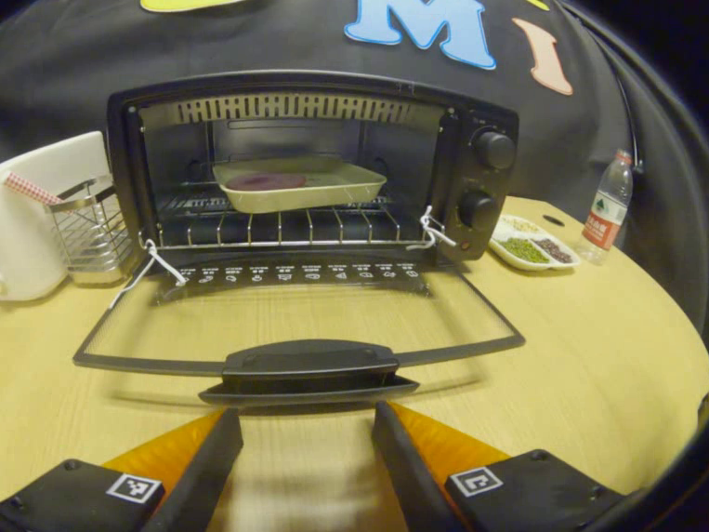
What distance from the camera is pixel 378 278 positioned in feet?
0.919

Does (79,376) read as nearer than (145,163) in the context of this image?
Yes

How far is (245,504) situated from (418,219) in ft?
0.949

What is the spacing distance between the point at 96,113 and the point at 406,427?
2.173ft

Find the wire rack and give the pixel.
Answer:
(283,228)

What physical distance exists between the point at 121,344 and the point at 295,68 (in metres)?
0.531

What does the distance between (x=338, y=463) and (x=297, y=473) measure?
0.023 meters

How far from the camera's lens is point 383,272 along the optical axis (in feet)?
0.937

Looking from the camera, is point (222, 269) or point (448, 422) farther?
point (222, 269)

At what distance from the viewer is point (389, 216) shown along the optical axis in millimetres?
336

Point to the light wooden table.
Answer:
(585, 378)

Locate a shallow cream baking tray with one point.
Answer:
(297, 183)

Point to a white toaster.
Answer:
(13, 219)

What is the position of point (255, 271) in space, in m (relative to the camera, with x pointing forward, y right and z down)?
(0.266, -0.092, 0.005)

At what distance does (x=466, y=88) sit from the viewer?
49.3cm

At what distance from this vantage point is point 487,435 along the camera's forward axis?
15.1cm

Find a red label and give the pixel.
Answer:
(601, 233)

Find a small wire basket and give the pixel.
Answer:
(92, 232)

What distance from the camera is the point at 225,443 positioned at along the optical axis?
0.337 feet

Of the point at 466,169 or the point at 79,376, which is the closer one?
the point at 79,376

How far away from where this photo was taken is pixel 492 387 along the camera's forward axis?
7.41 inches

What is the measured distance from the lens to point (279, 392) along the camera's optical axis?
0.458ft

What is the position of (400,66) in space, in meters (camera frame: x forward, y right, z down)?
(0.444, 0.113, -0.431)
